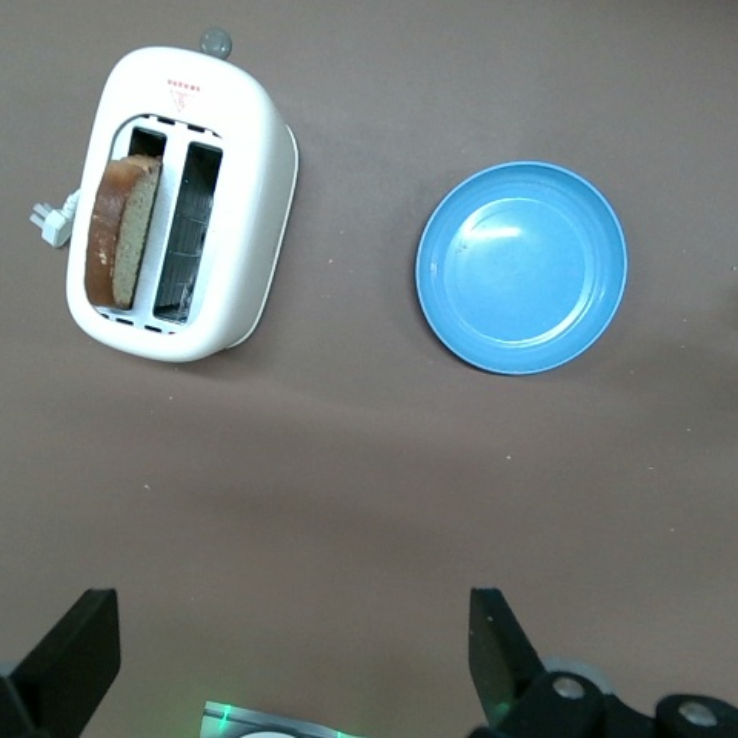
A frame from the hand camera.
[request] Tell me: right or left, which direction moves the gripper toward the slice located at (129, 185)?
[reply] left
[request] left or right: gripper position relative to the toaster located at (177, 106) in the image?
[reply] right
